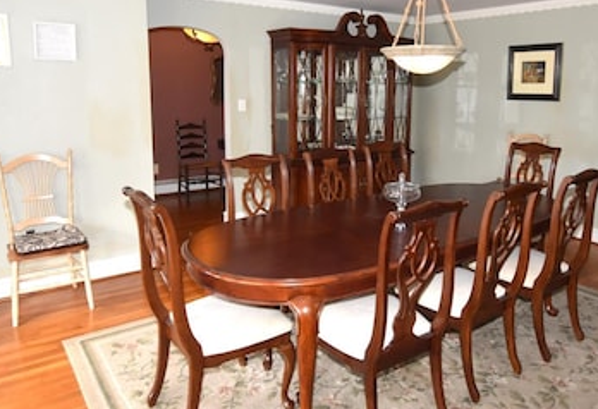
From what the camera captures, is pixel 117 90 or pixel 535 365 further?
pixel 117 90

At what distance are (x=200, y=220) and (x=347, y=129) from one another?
1773mm

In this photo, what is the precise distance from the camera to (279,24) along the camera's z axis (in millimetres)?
4595

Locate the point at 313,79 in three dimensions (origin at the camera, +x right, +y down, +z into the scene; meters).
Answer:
(0.14, -1.17, 4.62)

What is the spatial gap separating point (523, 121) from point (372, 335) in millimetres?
3647

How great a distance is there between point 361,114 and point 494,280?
2886mm

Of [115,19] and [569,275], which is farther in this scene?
[115,19]

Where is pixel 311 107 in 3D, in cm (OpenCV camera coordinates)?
(13, -92, 470)

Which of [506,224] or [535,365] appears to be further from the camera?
[535,365]

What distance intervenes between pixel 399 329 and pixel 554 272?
3.77 ft

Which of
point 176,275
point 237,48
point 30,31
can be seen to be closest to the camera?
point 176,275

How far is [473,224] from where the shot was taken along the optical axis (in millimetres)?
2462

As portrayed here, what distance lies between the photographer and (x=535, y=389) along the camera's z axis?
2419mm

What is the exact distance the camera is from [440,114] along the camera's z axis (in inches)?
219

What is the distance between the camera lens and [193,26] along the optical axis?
13.8ft

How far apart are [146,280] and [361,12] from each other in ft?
11.9

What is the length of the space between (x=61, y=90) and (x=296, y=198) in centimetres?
207

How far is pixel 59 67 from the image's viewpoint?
3291 millimetres

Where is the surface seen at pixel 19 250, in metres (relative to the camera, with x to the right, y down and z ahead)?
(-1.59, 0.24, 3.07)

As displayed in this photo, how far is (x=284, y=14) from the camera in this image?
4.60 m

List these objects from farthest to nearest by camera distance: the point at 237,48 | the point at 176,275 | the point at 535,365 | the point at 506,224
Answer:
the point at 237,48
the point at 535,365
the point at 506,224
the point at 176,275

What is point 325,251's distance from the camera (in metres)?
2.12

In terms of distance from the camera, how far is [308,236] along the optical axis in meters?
2.34
